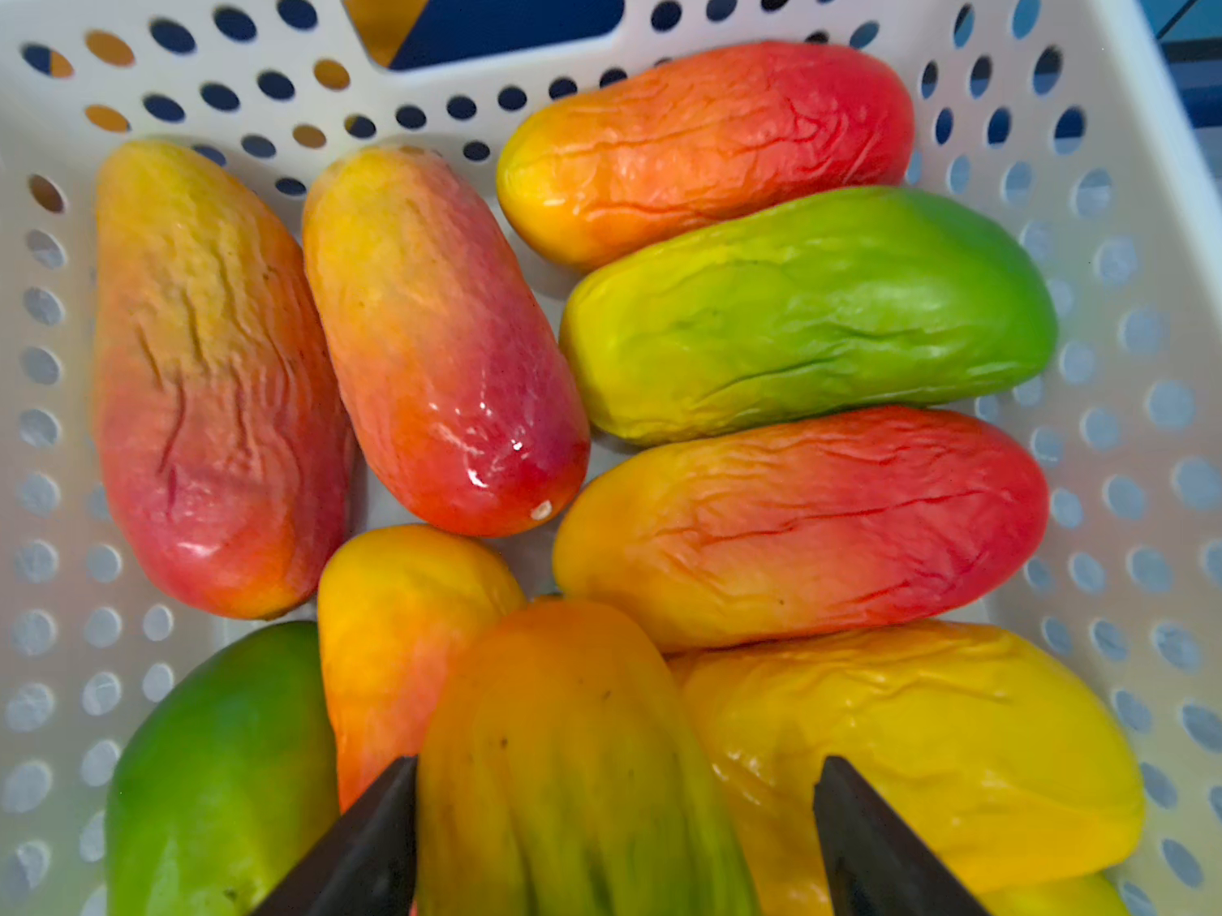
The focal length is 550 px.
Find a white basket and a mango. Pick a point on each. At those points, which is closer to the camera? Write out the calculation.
White basket: pixel (1198, 586), depth ≈ 10.4 cm
Mango: pixel (737, 130), depth ≈ 14.2 cm
Compare the depths: 10.4 < 14.2
Closer: white basket
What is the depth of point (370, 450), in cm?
13.5
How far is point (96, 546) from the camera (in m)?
0.136
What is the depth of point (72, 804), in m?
0.129
